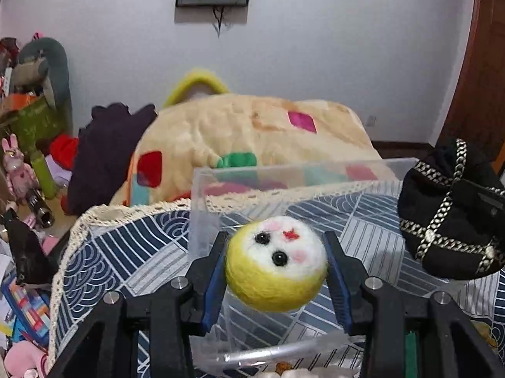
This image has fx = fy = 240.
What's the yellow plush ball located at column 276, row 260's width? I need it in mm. 42
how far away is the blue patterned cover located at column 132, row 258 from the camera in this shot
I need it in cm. 20.3
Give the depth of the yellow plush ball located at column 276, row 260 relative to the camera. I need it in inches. 3.4
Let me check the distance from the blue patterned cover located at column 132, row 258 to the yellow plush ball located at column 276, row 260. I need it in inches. 7.8
